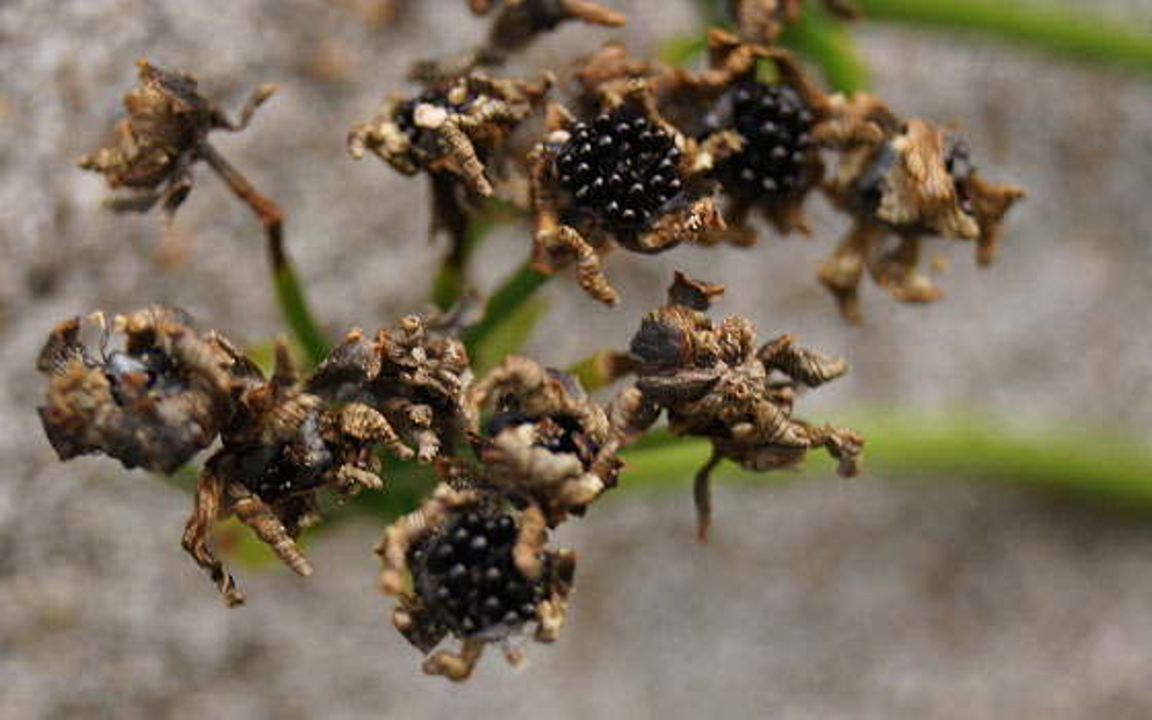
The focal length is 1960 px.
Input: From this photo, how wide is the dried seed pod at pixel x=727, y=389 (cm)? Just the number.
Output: 1.5
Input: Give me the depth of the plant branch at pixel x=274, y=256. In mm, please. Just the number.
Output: 124
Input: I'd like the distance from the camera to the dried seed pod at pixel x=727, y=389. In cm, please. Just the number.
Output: 10.9
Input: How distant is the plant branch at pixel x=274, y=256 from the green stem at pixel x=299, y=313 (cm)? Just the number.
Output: 0.5
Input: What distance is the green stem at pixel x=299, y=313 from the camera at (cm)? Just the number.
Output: 12.7
